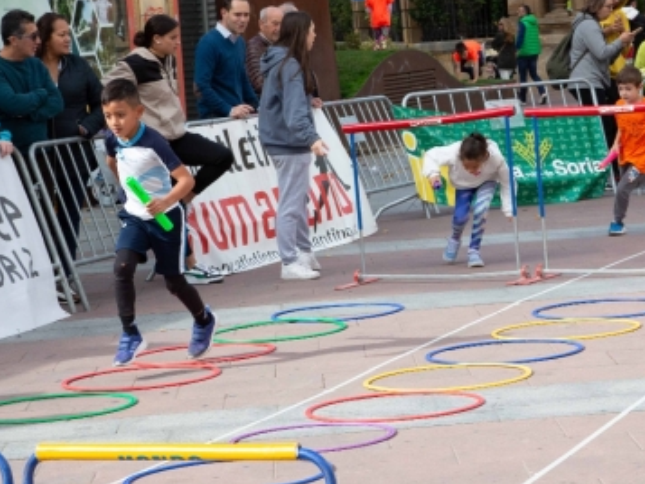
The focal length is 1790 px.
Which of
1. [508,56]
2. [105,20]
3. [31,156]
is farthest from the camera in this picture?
[508,56]

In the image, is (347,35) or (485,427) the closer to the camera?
(485,427)

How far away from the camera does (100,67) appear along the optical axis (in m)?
18.4

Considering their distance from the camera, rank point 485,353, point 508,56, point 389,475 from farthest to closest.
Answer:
point 508,56, point 485,353, point 389,475

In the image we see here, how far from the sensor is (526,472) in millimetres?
6946

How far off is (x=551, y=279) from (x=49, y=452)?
7.07 metres

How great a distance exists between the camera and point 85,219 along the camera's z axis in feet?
46.1

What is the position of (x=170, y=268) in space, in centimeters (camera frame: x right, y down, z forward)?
(-84, 15, 999)

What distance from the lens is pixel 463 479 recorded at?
6914 millimetres

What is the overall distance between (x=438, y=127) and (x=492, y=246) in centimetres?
249

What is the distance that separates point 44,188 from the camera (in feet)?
41.4

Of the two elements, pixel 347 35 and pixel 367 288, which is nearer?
pixel 367 288

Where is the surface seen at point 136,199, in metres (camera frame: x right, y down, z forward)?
(-1.02, -0.23, 9.92)

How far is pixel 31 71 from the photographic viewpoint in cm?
1277

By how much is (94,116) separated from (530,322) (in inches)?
174

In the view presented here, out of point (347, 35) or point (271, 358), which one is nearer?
point (271, 358)

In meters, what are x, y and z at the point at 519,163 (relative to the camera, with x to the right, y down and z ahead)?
(1.91, -0.76, 17.34)

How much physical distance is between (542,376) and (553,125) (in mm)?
8977

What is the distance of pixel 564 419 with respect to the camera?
785 centimetres

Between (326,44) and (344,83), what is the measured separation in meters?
5.47

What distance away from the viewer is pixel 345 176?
15.8 meters

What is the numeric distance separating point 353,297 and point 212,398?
3.45m

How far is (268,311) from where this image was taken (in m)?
12.0
